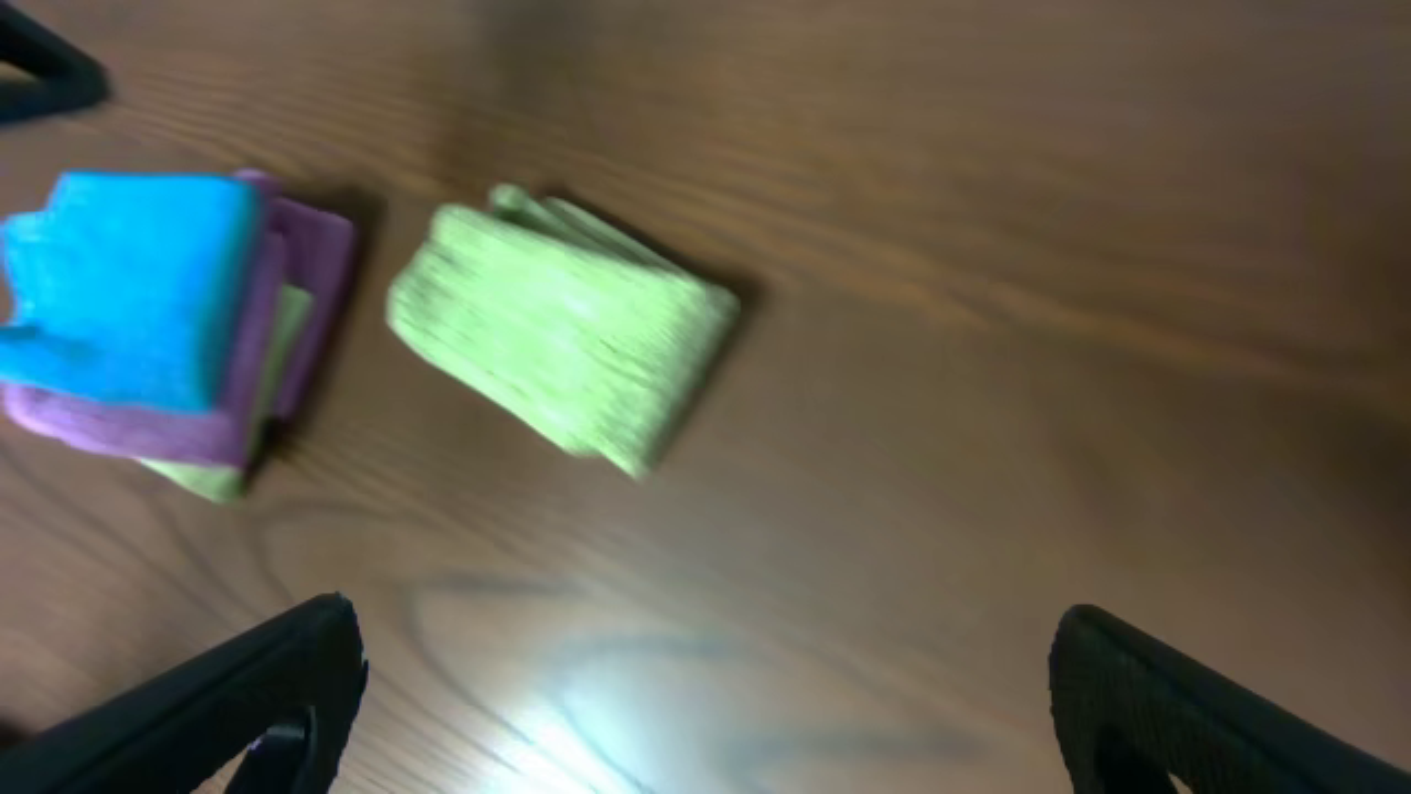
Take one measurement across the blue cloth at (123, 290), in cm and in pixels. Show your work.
Physical size ≈ 12.7 cm
Opposite edges: (112, 402), (135, 176)
Size in the image = √((135 - 112)² + (402 - 176)²) = 227 px
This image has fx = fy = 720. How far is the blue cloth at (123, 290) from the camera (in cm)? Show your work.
Distance from the camera = focal length · physical size / size in the image = 720 · 12.7 / 227 = 40.3 cm
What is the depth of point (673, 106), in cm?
42.1
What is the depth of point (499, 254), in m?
0.350
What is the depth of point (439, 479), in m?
0.392
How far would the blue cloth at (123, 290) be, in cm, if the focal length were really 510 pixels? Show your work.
Distance from the camera = focal length · physical size / size in the image = 510 · 12.7 / 227 = 28.5 cm
